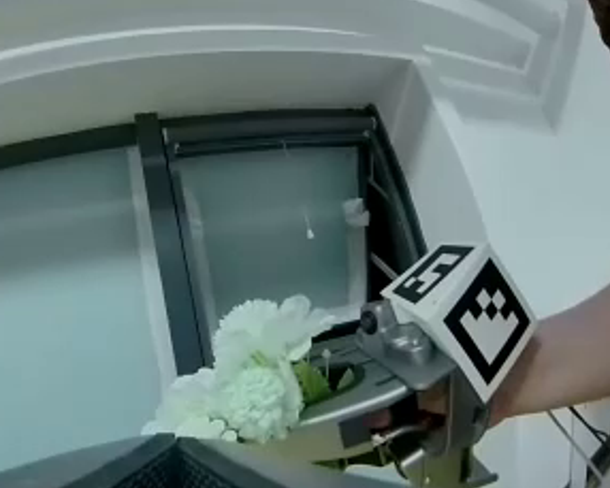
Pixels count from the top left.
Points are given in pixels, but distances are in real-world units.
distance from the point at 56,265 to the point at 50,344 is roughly 10 inches
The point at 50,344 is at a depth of 29 inches.
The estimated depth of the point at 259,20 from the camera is 39 inches.
